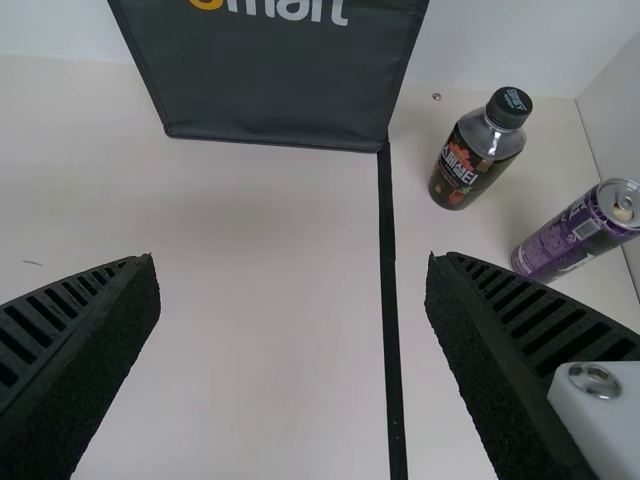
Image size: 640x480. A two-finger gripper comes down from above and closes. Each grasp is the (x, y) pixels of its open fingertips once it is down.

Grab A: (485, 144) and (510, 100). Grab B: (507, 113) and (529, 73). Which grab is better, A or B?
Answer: A

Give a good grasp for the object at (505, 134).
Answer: [[466, 108], [527, 144]]

